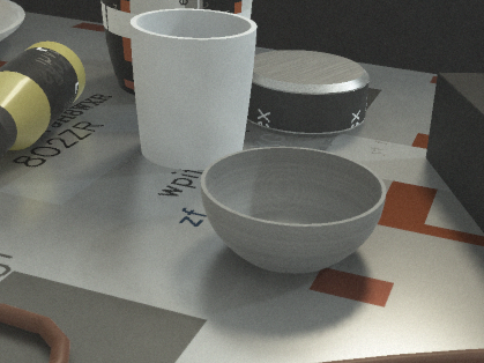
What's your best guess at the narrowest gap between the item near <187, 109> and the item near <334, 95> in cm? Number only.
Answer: 2.0
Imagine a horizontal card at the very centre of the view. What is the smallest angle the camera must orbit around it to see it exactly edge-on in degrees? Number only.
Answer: 25
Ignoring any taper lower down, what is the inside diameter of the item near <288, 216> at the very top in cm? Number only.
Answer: 8.0
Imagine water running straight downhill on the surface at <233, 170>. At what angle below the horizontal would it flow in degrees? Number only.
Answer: 79
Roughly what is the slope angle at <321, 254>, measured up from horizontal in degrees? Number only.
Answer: 64
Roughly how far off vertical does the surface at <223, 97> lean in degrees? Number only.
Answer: 4
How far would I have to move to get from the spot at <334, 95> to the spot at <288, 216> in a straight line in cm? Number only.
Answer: 12.2
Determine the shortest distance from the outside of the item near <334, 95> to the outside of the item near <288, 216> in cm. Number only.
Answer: 9.2
